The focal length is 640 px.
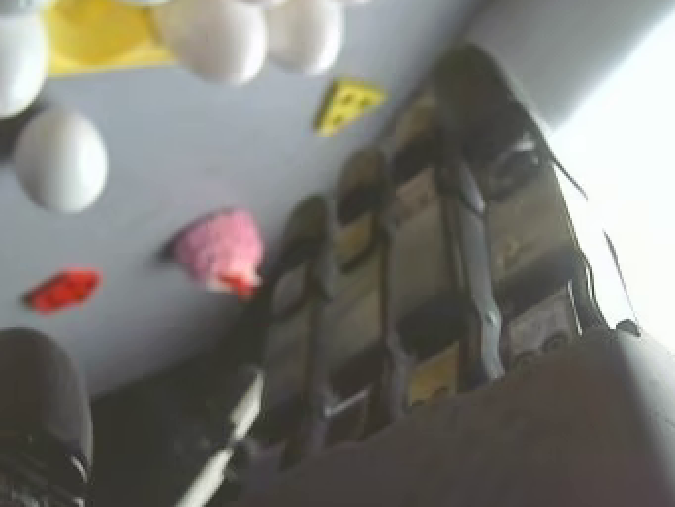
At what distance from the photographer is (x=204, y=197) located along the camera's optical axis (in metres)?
0.446

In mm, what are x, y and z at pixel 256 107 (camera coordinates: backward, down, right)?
(-383, -84, -48)

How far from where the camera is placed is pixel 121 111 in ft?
1.045

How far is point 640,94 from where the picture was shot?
0.393m

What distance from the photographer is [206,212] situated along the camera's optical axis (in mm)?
472

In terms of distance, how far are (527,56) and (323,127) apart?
135 mm

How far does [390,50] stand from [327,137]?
0.077m

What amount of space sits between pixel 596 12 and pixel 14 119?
31.2cm

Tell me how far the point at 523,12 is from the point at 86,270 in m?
0.333

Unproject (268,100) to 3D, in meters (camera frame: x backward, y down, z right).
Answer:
(-0.383, -0.089, -0.041)

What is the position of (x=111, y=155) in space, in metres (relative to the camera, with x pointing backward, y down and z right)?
(-0.343, -0.052, -0.121)

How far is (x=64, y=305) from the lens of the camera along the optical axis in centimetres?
46.6

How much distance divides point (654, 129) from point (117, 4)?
31.5 centimetres

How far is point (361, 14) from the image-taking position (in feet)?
1.200

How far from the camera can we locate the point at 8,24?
18.3cm

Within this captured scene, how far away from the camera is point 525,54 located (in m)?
0.423

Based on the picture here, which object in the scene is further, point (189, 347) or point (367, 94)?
point (189, 347)

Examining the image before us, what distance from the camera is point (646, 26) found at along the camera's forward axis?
36.2cm

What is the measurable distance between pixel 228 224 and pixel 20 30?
289 millimetres
